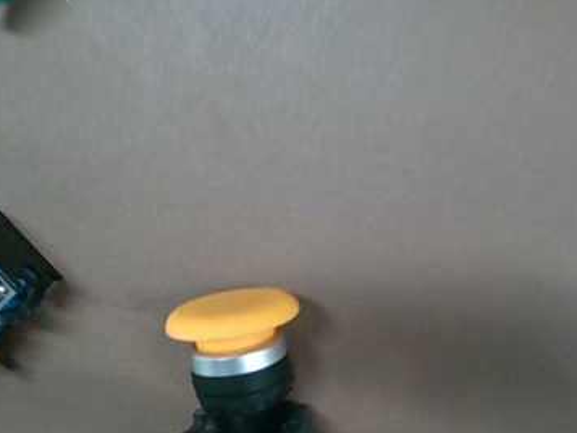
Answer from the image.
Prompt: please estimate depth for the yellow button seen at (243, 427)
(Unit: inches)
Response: 6.8 in

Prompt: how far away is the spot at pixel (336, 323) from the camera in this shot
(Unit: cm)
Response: 19.5 cm

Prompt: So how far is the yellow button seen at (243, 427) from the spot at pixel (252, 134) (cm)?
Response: 8.7 cm

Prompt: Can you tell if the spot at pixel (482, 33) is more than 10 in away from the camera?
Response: No

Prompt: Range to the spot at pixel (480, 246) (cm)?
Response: 18.7 cm

